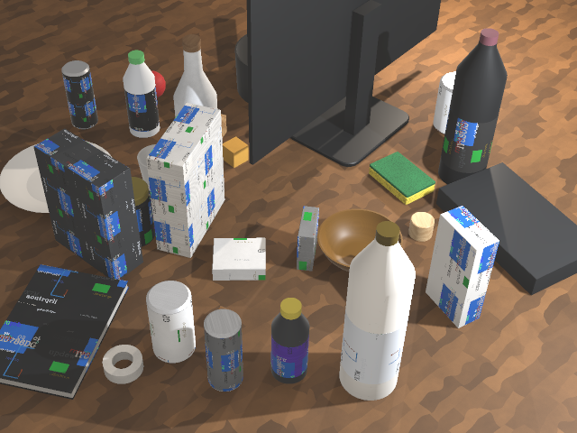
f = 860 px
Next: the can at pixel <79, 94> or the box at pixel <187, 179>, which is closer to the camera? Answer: The box, I think.
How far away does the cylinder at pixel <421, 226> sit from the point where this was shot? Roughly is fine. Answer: The cylinder at pixel <421, 226> sits about 150 cm away.
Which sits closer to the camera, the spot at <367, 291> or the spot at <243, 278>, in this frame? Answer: The spot at <367, 291> is nearer.
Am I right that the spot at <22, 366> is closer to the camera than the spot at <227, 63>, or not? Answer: Yes
